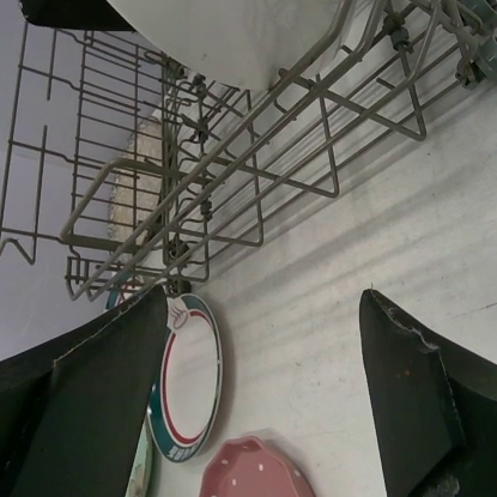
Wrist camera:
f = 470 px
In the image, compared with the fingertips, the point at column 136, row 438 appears lower.
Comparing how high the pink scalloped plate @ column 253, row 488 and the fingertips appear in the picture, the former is lower.
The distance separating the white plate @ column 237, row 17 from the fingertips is 0.141m.
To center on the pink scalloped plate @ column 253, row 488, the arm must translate left.
